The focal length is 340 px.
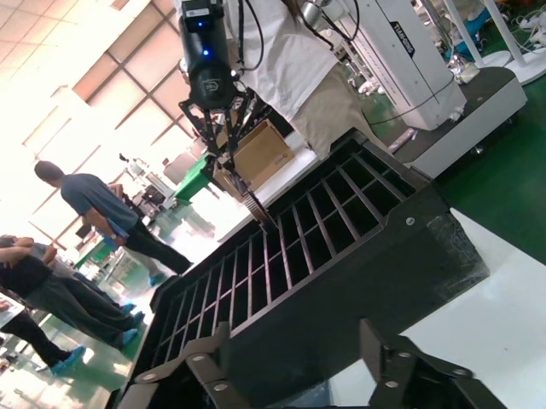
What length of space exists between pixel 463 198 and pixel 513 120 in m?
0.49

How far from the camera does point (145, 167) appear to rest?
624.6 centimetres

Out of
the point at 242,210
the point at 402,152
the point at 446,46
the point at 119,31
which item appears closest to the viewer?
the point at 242,210

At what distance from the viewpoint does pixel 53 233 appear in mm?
6427

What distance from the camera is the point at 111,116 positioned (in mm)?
6339

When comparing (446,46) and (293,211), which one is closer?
(293,211)

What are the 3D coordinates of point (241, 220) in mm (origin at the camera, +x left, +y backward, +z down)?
(108, -1235, 64)

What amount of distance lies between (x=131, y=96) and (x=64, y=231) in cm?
291.7

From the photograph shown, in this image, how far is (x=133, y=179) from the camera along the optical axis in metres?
6.27

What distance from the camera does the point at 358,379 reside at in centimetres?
42.7

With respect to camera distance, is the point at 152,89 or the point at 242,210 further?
the point at 152,89

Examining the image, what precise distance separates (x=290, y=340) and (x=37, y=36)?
20.216 ft

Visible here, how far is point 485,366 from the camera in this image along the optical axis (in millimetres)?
342

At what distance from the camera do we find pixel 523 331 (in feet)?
1.12

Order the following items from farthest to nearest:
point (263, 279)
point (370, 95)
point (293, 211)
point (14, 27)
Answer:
point (14, 27), point (370, 95), point (293, 211), point (263, 279)

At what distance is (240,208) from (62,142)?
6291 mm

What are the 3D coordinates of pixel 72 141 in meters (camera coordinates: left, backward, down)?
(3.741, -6.258, -1.170)

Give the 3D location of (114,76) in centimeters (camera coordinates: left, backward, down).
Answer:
(291.2, -617.5, -236.0)

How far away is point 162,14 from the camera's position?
5.99 metres

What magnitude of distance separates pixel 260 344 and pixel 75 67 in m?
7.10

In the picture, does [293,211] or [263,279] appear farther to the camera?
[293,211]

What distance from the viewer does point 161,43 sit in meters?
6.12

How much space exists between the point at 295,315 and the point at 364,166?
0.912 ft
